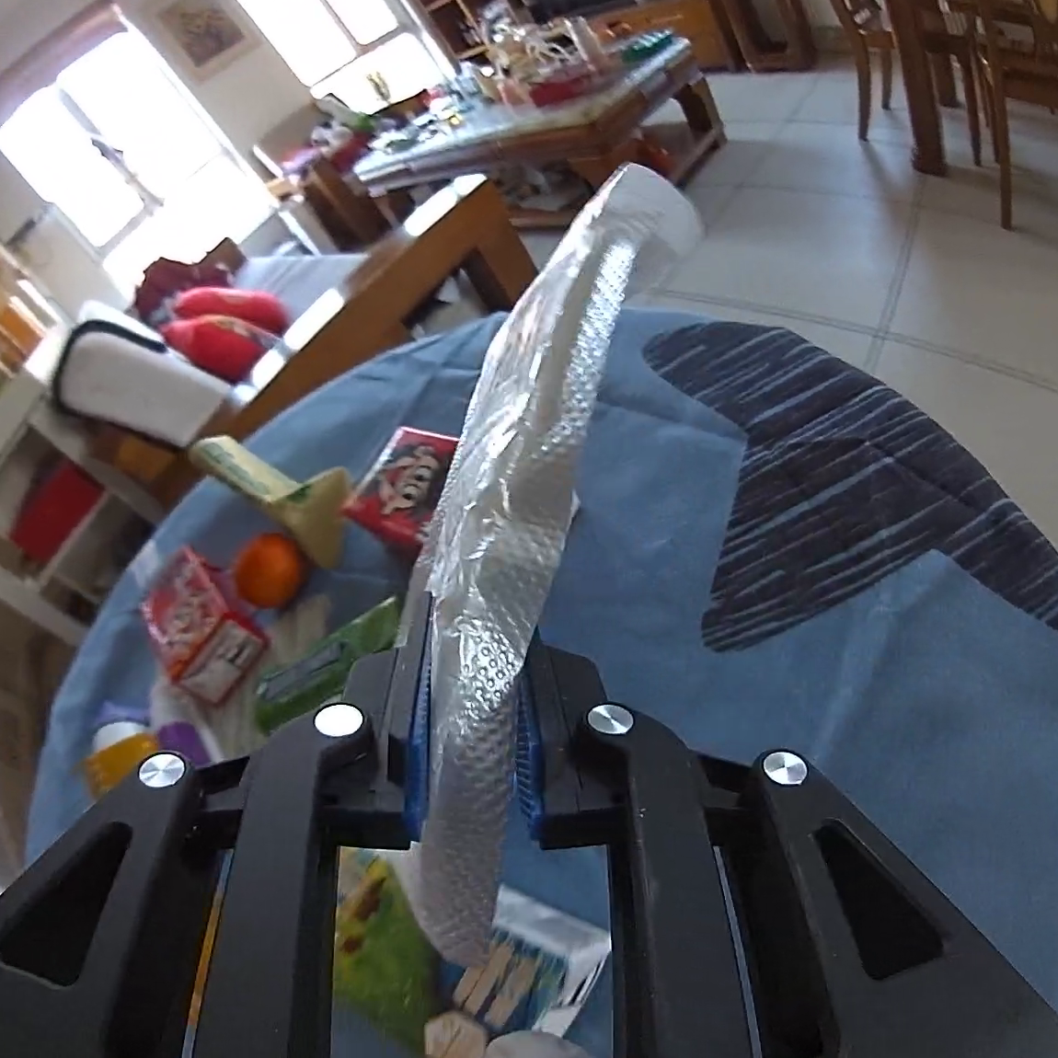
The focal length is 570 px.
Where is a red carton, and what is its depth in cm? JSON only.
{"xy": [380, 495], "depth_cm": 23.9}
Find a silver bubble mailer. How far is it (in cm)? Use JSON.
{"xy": [493, 553], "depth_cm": 9.7}
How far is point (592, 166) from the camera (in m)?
1.562
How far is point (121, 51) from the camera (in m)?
2.223
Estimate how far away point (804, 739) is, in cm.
12.3
